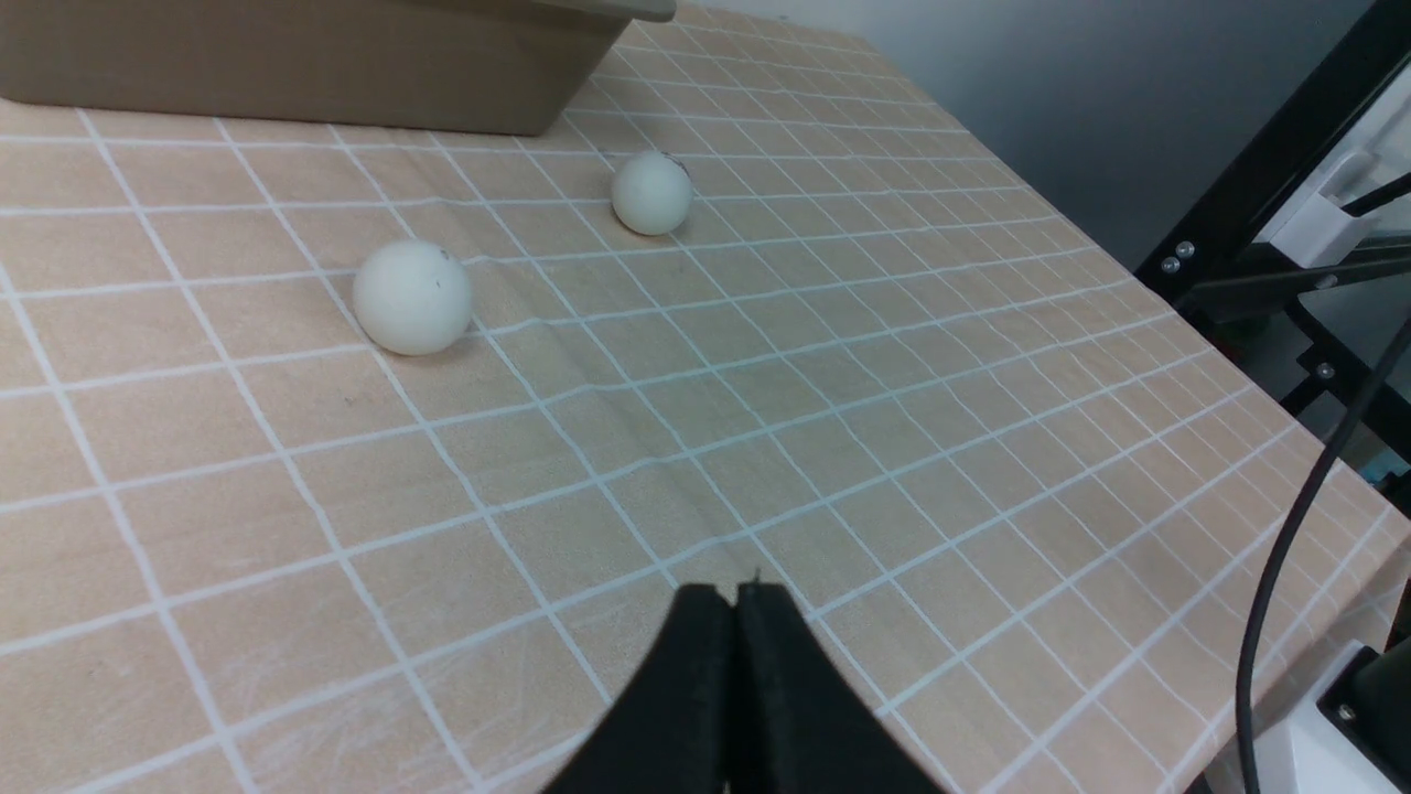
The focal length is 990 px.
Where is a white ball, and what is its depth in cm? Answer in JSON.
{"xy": [413, 282], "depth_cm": 32.5}
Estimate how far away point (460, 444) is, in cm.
32.8
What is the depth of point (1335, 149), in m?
0.832
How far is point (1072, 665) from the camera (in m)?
0.398
